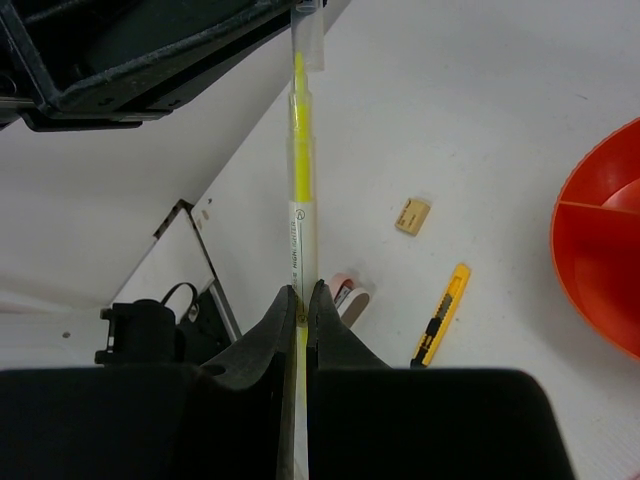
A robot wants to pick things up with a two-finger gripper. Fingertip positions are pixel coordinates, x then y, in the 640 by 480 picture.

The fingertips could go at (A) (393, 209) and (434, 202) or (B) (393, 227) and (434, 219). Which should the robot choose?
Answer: B

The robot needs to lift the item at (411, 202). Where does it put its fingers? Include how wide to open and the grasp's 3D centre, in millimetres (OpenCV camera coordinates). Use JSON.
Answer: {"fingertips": [[397, 210], [431, 225]], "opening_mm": 44, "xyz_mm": [92, -25, 392]}

